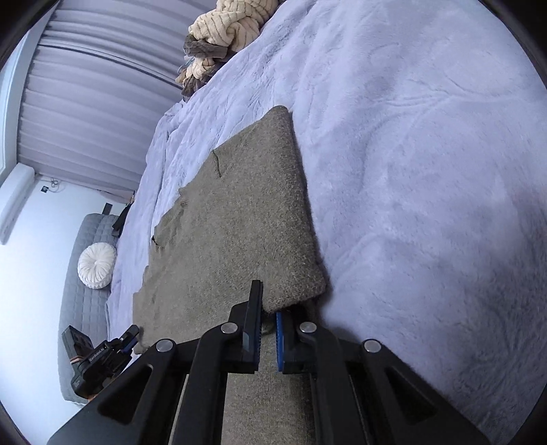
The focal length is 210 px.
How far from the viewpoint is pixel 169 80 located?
3.861 ft

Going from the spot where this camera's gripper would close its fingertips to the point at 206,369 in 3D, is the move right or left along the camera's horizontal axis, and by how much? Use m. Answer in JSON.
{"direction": "left", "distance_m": 0.020}

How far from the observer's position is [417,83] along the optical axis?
0.06 metres

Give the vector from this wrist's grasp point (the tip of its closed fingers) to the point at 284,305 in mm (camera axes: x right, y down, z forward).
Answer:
(6, -4, -38)

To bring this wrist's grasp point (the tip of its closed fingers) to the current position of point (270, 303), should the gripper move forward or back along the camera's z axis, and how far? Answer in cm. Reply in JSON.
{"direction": "back", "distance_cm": 3.2}

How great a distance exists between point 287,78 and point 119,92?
1815 millimetres

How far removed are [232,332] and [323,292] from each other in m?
0.04

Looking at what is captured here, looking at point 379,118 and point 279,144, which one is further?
point 279,144

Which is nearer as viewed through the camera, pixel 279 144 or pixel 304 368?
pixel 304 368

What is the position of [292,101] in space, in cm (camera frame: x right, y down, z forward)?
(2.0, -10.7, 14.5)

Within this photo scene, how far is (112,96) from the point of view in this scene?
1070mm

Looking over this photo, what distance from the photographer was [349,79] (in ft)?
0.28

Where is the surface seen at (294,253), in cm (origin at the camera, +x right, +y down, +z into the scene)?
(1.2, 0.9, 9.8)

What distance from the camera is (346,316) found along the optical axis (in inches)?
2.97

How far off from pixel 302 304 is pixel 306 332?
0.061ft

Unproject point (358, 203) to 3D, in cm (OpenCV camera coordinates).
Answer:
(3.9, -1.3, 8.3)

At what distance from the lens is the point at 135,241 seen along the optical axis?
0.59m

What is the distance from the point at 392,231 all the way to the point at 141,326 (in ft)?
1.37

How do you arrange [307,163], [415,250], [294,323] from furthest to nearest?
[307,163] → [294,323] → [415,250]

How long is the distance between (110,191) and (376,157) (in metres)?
2.59

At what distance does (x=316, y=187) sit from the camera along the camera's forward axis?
0.10 m

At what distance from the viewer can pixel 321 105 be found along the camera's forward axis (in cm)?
10.9

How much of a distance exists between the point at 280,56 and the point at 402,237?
227 millimetres

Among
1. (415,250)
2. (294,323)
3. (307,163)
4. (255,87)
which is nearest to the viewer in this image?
(415,250)

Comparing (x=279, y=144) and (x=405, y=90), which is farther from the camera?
(x=279, y=144)

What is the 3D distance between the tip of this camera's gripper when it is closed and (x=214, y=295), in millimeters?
49

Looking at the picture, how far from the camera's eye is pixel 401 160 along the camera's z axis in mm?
67
